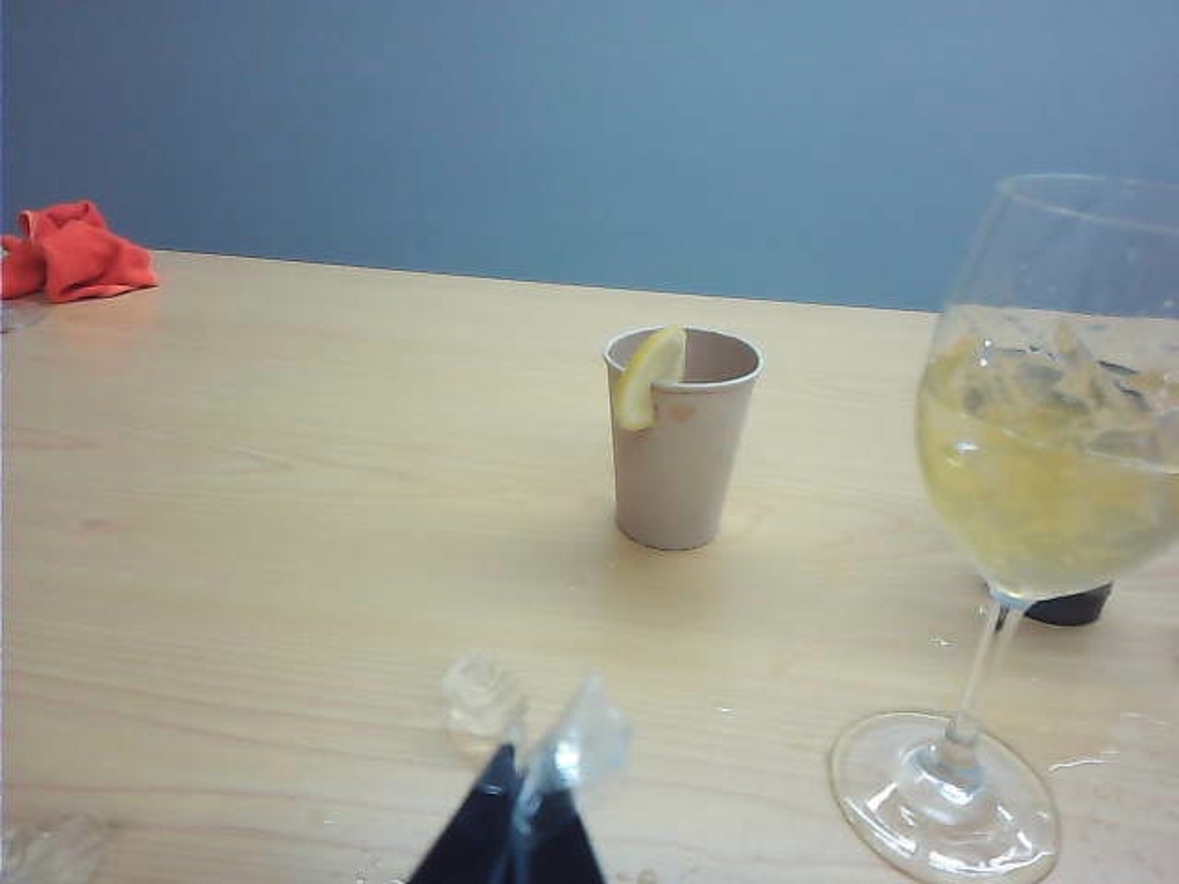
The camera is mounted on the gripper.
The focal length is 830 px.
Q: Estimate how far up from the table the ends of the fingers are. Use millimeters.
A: 157 mm
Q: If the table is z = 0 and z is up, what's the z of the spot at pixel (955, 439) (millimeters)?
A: 142 mm
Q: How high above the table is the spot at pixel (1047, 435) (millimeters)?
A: 150 mm
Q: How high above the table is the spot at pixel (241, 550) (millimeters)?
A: 0 mm
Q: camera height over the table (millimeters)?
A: 235 mm
